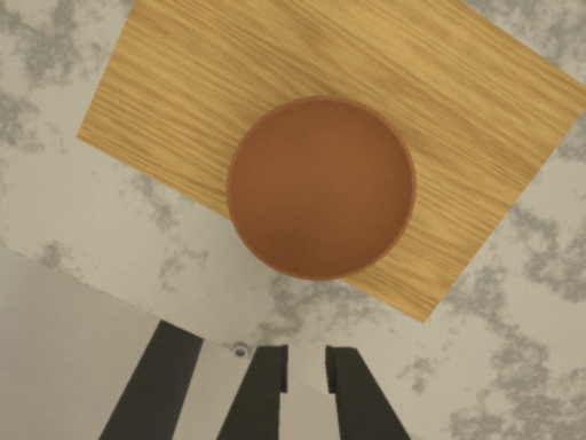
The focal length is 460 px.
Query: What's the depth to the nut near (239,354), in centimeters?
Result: 41 centimeters
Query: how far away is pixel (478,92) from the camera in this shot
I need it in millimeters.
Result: 342 millimeters
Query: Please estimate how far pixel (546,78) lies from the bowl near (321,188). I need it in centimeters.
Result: 19 centimeters
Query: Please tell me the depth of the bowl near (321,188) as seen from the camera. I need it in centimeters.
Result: 36 centimeters
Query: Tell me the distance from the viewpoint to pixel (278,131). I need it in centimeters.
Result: 34 centimeters
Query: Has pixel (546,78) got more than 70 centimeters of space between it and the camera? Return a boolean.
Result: False
